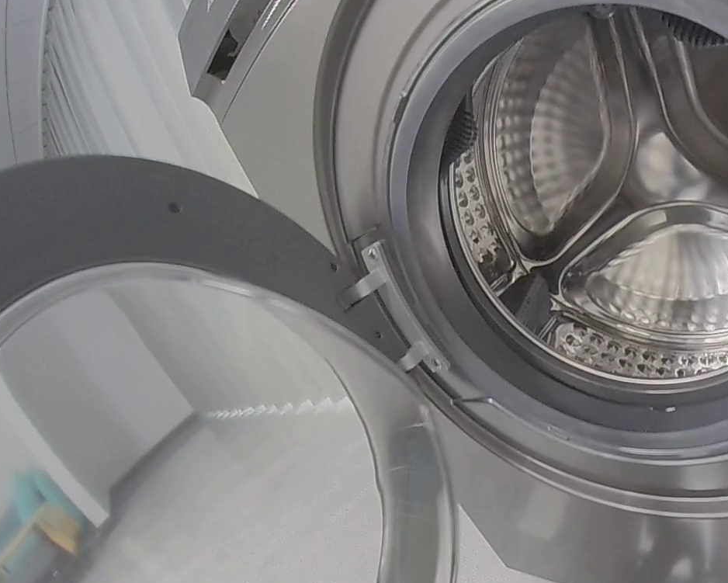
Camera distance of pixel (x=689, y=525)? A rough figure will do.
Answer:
23 cm
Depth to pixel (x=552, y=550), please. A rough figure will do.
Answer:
39 cm
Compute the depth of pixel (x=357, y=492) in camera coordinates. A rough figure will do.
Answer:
104 cm
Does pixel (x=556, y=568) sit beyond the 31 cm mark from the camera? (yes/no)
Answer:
yes
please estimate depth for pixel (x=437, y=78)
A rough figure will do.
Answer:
24 cm
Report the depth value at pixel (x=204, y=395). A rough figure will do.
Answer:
300 cm
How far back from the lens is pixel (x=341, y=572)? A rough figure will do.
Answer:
77 cm
